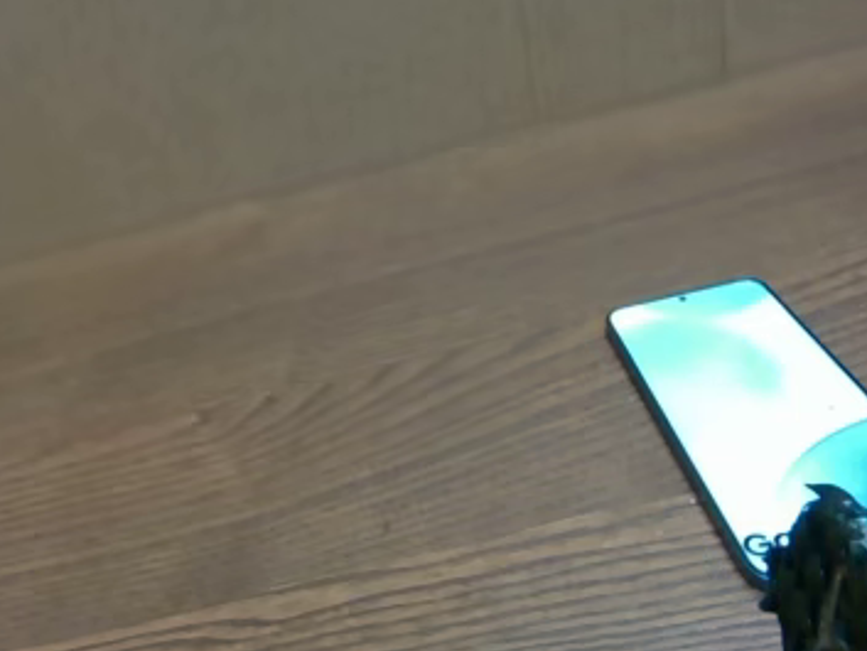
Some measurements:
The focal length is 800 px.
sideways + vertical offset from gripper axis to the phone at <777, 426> right by 160 millimeters and down by 108 millimeters
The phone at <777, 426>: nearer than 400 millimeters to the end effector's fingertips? yes
